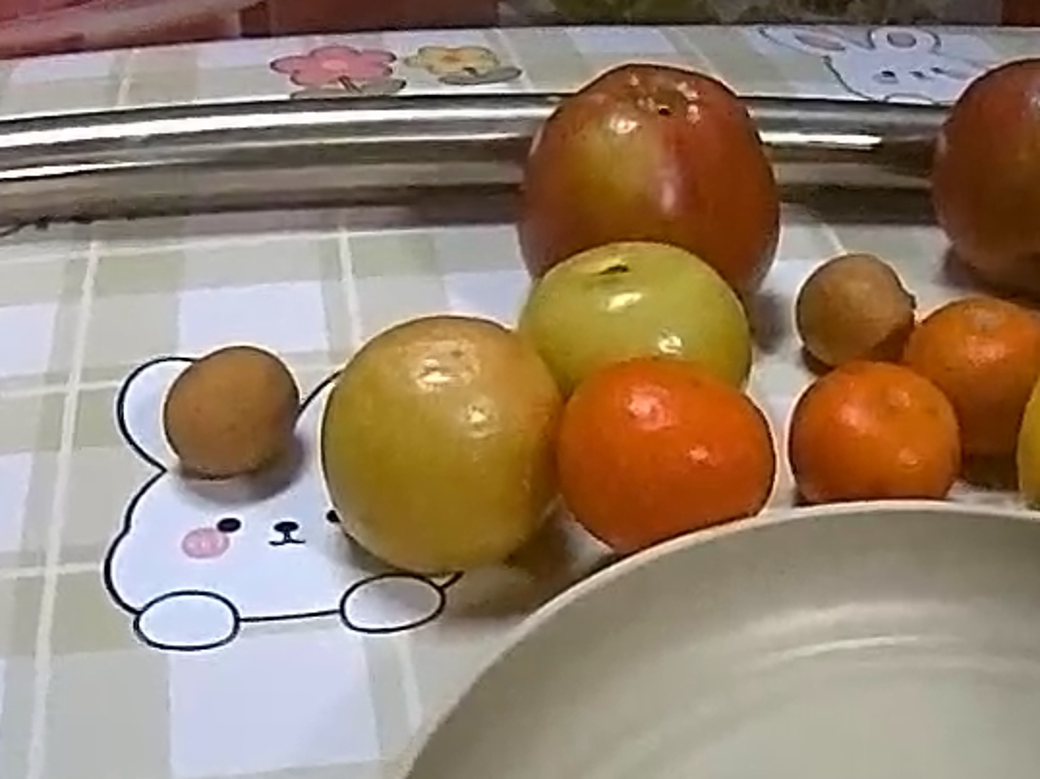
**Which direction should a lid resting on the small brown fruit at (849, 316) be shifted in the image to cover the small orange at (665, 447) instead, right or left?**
left

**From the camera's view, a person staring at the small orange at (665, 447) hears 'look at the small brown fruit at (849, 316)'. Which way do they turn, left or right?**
right

